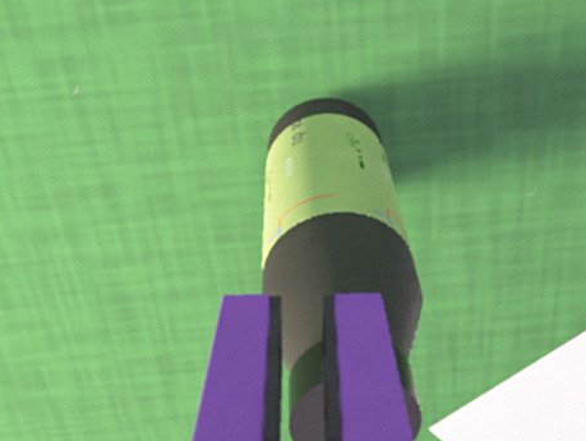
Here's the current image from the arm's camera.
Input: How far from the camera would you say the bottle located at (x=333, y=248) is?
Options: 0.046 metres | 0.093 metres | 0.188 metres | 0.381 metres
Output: 0.188 metres
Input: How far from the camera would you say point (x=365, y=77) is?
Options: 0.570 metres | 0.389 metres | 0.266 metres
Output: 0.266 metres
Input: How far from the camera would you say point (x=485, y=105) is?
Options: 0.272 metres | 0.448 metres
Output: 0.272 metres
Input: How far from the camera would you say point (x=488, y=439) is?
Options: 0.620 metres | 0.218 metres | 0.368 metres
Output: 0.368 metres
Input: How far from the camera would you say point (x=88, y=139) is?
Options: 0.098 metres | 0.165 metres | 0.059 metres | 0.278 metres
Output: 0.278 metres
